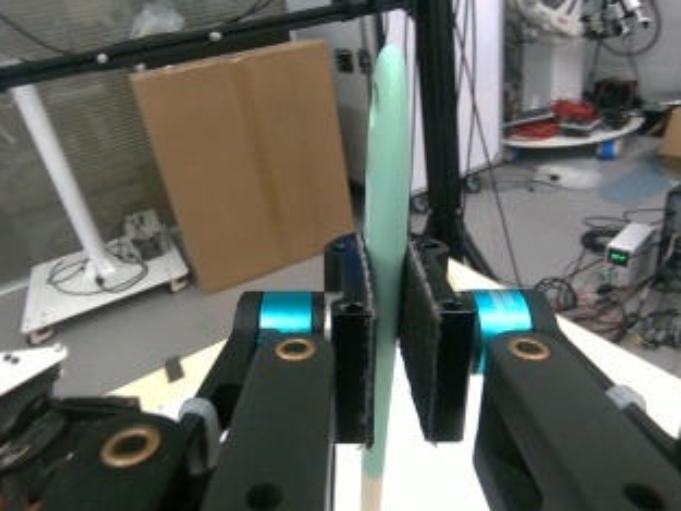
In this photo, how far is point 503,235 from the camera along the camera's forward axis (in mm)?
2186

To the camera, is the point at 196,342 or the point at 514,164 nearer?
the point at 196,342

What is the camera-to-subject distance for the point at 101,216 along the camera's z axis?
2.30 meters

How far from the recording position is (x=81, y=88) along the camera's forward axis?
80.78 inches

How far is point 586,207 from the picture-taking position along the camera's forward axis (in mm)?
2290

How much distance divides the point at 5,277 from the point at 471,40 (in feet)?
8.64

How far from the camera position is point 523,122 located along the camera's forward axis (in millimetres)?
2892

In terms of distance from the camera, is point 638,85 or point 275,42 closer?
point 275,42

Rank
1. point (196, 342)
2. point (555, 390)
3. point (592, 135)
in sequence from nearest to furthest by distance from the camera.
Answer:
1. point (555, 390)
2. point (196, 342)
3. point (592, 135)

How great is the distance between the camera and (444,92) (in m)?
1.33

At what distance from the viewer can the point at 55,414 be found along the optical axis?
1.067 feet

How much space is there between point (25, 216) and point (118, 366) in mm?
1035

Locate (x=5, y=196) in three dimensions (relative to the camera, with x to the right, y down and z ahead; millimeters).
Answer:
(-1534, -269, 2125)

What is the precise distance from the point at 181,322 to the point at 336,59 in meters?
1.44

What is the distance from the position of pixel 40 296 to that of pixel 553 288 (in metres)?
2.14

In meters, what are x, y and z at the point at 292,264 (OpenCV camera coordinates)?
(-0.223, 0.041, 2.206)

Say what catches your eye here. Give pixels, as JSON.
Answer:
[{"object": "handle", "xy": [388, 192]}]

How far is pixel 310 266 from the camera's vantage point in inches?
85.55
